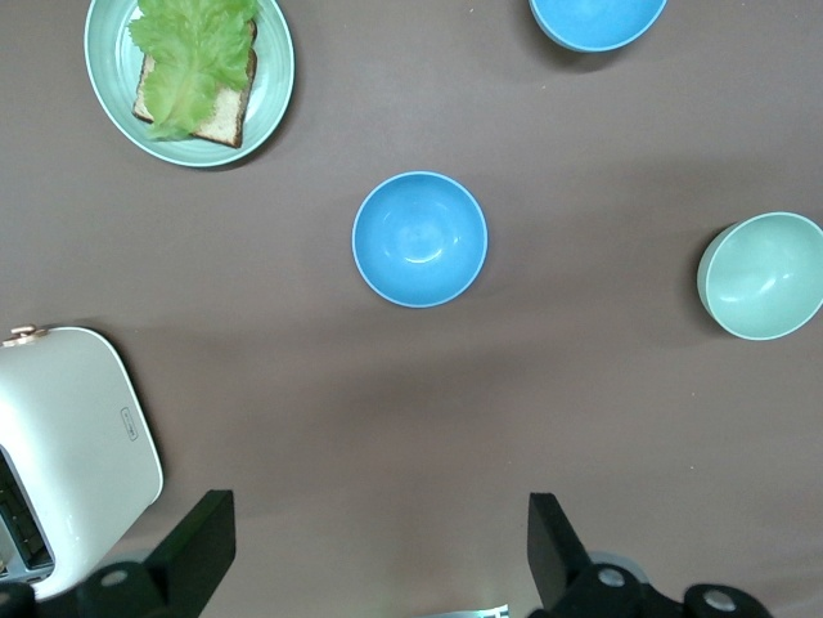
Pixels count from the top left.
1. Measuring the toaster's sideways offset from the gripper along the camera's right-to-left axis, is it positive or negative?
Positive.
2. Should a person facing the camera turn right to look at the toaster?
Yes.
